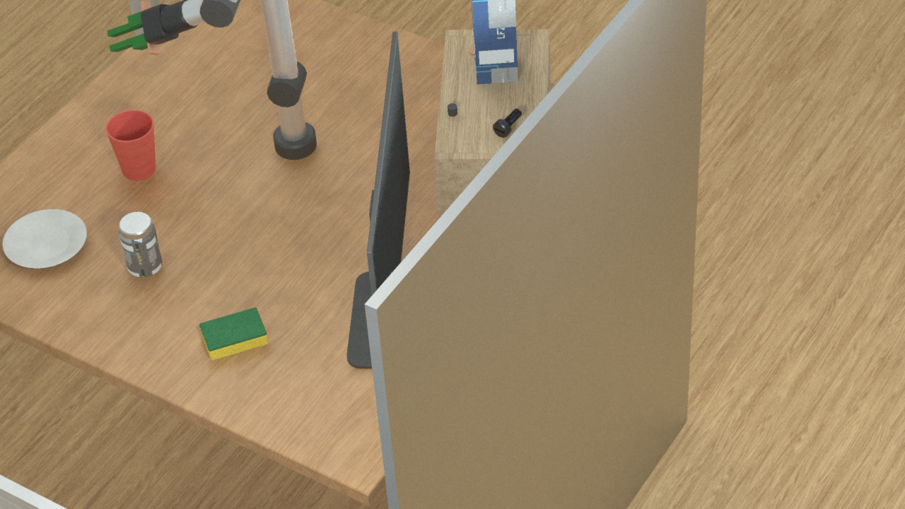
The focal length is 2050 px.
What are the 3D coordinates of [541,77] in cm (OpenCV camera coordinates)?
(15.3, -30.5, 354.3)

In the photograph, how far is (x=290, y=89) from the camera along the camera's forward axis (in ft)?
12.000

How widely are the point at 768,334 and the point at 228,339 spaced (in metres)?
1.532

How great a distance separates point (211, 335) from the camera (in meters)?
3.436

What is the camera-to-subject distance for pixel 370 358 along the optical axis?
3.408m

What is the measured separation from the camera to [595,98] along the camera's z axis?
3.279 meters

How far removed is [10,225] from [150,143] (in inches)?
11.39

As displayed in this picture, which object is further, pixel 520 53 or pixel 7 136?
pixel 7 136

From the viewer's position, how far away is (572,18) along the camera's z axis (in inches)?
210.19

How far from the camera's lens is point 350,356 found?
11.197 feet

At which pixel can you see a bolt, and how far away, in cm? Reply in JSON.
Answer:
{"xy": [506, 124], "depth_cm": 342.0}

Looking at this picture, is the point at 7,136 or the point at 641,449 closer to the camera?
the point at 641,449

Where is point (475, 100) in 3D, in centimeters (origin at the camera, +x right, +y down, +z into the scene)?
(3.9, -26.3, 350.8)

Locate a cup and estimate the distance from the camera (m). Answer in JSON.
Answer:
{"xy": [133, 143], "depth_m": 3.678}

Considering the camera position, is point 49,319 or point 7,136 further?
point 7,136

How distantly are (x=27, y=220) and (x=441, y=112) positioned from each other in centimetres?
78.6

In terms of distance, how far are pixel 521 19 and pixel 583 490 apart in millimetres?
1777

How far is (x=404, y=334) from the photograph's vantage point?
2.965 metres

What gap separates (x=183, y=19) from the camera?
357.0 centimetres
